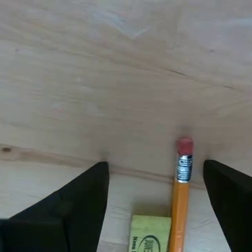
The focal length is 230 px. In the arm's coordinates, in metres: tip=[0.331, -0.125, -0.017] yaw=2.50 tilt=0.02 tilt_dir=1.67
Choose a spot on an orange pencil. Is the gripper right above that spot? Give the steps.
Orange pencil: at (181, 199)
Where the gripper would land: (155, 168)
Offset right in the picture ≈ 0.012 m
Offset up in the picture ≈ -0.012 m
Picture right, in the arm's axes = (cos(yaw), sin(yaw)) = (cos(2.50), sin(2.50)) = (-0.801, 0.598)
Picture up, in the arm's axes = (-sin(yaw), cos(yaw)) = (-0.598, -0.801)
Move = offset right × picture right + offset up × picture up = 0.012 × (-0.801, 0.598) + (-0.012) × (-0.598, -0.801) = (-0.002, 0.017) m
Target = tip + move = (0.331, -0.125) + (-0.002, 0.017) = (0.329, -0.108) m
Length of the move = √((-0.002)² + 0.017²) = 0.017 m
Lined up (within 0.02 m)? 0.017 < 0.02, so yes
